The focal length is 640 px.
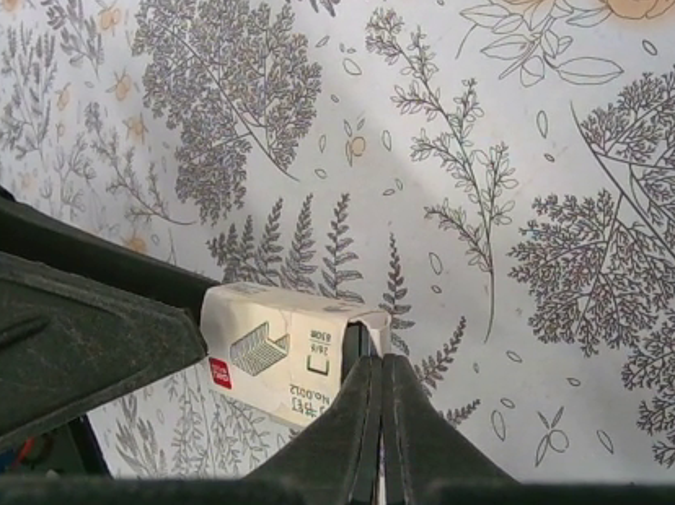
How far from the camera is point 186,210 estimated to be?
1.070 feet

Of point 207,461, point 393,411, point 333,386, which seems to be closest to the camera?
point 393,411

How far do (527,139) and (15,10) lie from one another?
41.1cm

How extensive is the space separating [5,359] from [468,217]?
0.14 m

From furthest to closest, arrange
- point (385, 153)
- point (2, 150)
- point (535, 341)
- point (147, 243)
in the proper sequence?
1. point (2, 150)
2. point (147, 243)
3. point (385, 153)
4. point (535, 341)

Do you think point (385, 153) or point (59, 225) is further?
point (385, 153)

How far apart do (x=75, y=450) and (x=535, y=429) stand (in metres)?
0.29

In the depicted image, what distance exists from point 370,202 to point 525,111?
69 millimetres

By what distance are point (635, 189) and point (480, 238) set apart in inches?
2.07

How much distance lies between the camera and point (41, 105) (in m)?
0.44

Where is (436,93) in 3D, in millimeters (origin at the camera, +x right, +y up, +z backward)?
(36, 56, -229)

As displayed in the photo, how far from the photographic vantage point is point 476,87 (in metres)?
0.22

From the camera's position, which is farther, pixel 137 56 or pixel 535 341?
pixel 137 56

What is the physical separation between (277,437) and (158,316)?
0.447 ft

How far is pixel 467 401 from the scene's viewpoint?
0.702ft

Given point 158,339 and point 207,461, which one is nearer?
point 158,339

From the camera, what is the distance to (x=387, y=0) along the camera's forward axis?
247 mm

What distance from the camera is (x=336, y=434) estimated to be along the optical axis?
9.5 centimetres

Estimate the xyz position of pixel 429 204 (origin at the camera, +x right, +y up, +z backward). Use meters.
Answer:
(0.033, 0.017, -0.229)

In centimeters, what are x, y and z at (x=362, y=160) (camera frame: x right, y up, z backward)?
(1.0, 3.5, -25.1)

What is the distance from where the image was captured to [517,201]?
206 millimetres

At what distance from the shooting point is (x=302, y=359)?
0.15 m

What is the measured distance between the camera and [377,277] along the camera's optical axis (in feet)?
0.80
